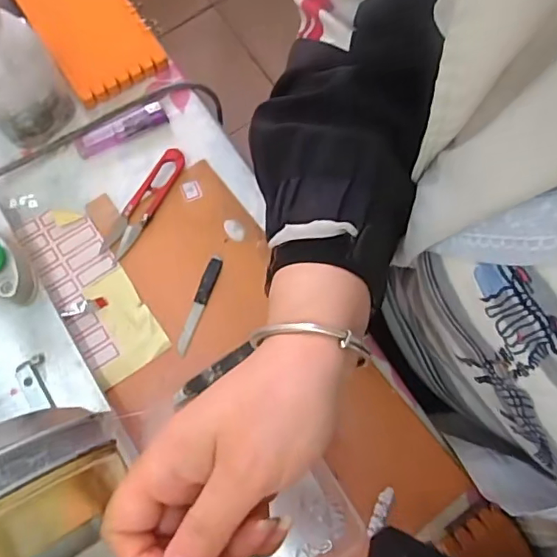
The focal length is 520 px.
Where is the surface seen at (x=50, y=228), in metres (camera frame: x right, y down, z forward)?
(-0.179, -0.039, 0.408)

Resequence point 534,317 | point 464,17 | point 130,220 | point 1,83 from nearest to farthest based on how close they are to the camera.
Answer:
point 464,17
point 534,317
point 1,83
point 130,220

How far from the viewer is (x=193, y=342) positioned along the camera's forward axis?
391 millimetres

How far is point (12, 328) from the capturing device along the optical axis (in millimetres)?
374

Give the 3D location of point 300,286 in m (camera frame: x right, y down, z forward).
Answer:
(0.011, 0.004, 0.245)

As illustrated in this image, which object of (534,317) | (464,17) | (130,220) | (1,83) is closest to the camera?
(464,17)

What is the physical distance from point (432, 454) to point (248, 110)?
0.988 meters

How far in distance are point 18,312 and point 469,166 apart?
0.320m

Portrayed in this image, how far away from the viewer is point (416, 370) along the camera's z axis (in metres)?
0.447

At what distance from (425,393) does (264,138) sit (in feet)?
0.943

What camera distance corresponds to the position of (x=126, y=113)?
42.7 cm

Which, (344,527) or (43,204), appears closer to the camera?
(344,527)

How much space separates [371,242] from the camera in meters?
0.259

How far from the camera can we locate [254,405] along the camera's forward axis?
21.6cm

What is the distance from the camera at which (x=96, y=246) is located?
1.329 feet

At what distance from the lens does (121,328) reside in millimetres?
391

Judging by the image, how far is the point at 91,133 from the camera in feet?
1.370

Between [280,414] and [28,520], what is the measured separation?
10.8 centimetres

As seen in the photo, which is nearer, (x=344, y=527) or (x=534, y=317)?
(x=534, y=317)

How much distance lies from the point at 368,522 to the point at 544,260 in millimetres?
233

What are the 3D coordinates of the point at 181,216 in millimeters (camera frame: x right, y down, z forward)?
(-77, -50, 413)

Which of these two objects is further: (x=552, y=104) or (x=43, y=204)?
(x=43, y=204)

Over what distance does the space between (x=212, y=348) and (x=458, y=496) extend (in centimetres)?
20.6
